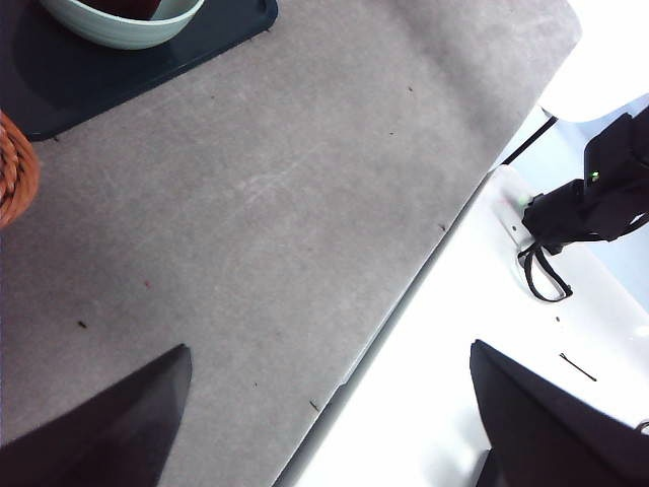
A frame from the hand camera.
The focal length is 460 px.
The move that takes the tool tip to the wicker basket at (18, 162), in its own frame, is 6.1 inches left, 1.1 inches up and 4.8 inches forward.
The distance from the fingertips to the bowl at (112, 30) is 10.7 inches.
